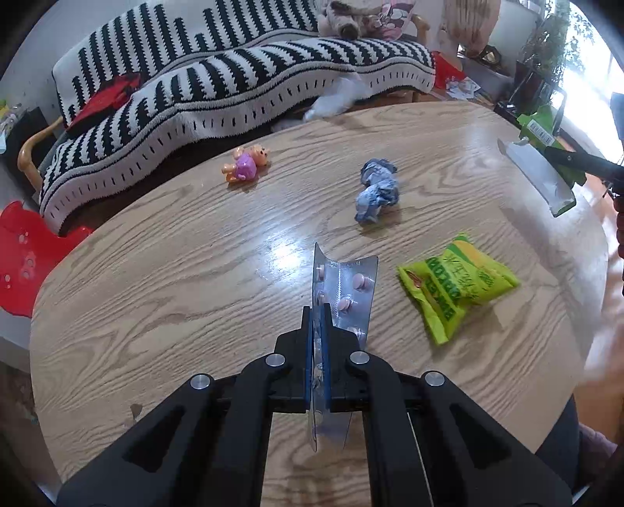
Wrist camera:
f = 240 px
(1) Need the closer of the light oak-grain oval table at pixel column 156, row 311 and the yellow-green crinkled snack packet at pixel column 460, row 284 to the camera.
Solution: The yellow-green crinkled snack packet.
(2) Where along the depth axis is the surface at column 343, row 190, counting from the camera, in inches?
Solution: Approx. 10.4in.
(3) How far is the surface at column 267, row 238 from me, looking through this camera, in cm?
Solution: Approx. 23.5cm.
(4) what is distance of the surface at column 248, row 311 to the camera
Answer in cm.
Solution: Approx. 19.8cm.
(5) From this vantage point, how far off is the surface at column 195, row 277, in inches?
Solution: Approx. 8.5in.
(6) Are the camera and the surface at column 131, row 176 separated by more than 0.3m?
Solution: Yes.
